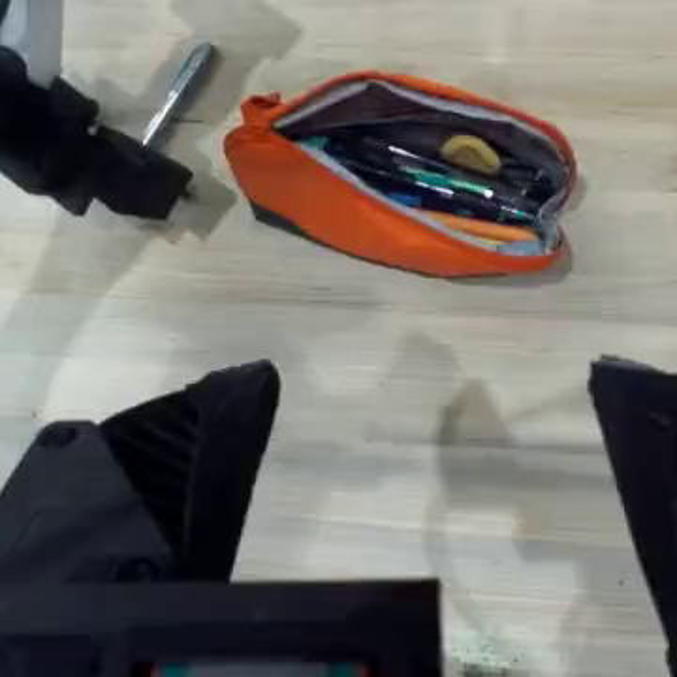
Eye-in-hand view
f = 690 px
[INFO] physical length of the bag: 208 mm.
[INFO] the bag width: 113 mm.
